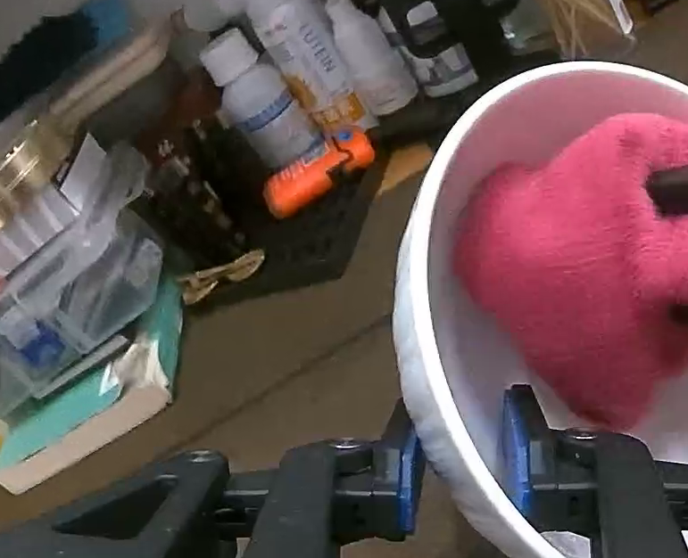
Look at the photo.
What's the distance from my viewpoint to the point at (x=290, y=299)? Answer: It's roughly 33.3 centimetres from the lens.
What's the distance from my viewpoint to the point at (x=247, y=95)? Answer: It's roughly 39.6 centimetres from the lens.
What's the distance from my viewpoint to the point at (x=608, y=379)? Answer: It's roughly 13.4 centimetres from the lens.
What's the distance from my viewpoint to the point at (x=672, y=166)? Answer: It's roughly 12.2 centimetres from the lens.
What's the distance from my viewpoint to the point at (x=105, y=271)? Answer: It's roughly 33.7 centimetres from the lens.
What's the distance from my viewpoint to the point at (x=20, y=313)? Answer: It's roughly 33.3 centimetres from the lens.
